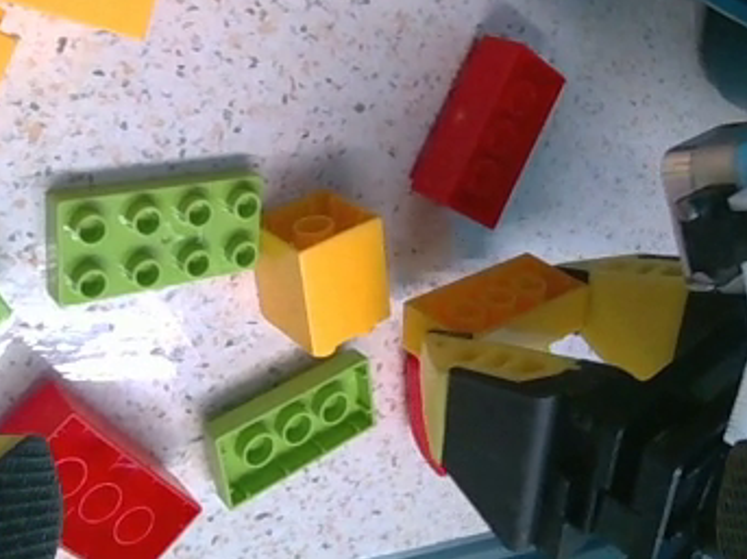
**Question:** Where is the red lego seen at [127, 510] relative to my fingertips, in my own frame?
**Answer:** I can touch the red lego seen at [127, 510] with my fingertips by moving 3.0 inches left, 5.2 inches down and 4.3 inches forward.

**Question:** Robot, how far are your fingertips from the small yellow plastic brick seen at [321, 270]?
**Answer:** The small yellow plastic brick seen at [321, 270] lies roughly 6.6 inches from the fingertips.

